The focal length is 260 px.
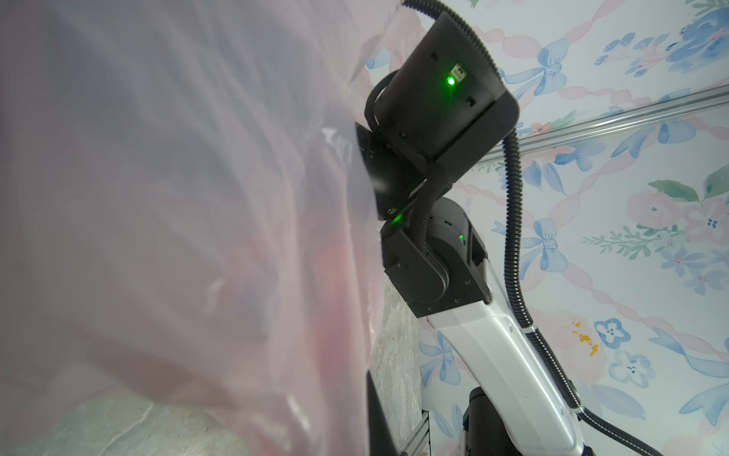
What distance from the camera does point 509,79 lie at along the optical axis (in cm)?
57.7

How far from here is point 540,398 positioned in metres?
0.218

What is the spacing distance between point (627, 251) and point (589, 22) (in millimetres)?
492

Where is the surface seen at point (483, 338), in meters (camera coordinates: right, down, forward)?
(0.101, 0.078, 0.206)

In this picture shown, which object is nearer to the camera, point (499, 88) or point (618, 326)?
point (499, 88)

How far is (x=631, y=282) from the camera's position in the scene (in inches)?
23.92

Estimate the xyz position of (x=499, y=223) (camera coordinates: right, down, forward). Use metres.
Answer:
(0.433, -0.032, 0.783)

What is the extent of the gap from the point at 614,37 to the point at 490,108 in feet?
2.065

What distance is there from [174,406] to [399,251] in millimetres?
220

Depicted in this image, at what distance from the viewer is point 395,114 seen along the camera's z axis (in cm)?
13.9

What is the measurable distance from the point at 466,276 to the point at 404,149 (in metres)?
0.095

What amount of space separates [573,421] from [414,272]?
0.219 metres

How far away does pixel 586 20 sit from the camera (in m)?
0.459

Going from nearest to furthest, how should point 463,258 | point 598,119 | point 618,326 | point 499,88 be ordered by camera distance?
point 499,88
point 463,258
point 618,326
point 598,119

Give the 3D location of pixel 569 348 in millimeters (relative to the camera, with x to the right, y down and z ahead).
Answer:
(530, 267, 638)

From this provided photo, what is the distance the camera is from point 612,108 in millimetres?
647

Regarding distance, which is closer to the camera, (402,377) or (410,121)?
(410,121)

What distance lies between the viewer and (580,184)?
0.699 meters

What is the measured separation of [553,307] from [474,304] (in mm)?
659

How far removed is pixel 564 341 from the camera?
648 mm

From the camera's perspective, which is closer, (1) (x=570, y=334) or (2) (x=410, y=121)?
(2) (x=410, y=121)

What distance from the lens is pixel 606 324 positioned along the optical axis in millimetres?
613

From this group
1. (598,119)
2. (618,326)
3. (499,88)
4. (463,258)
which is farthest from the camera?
(598,119)
